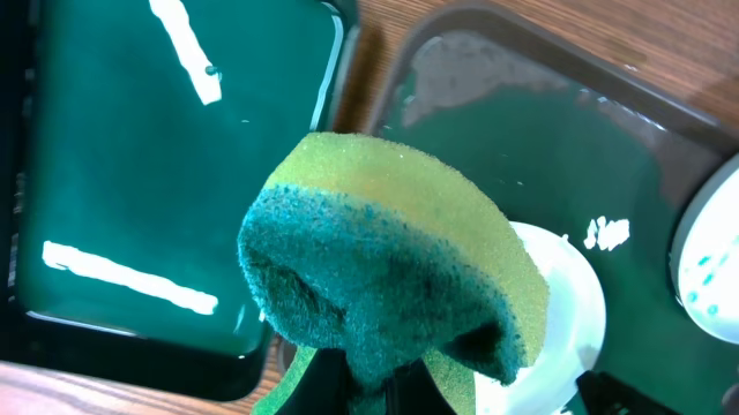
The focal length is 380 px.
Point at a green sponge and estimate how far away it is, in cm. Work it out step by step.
Pixel: (390, 271)
Edge pixels: (268, 179), (523, 364)
Span in pixels = √((523 − 268)² + (364 − 179)²) = 315 px
Real span ≈ 6.4 cm
Distance = focal length × real span ÷ span in pixels = 380 × 6.4 ÷ 315 = 7.7 cm
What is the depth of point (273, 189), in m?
0.075
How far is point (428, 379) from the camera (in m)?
0.064
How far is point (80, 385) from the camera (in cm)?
28.2
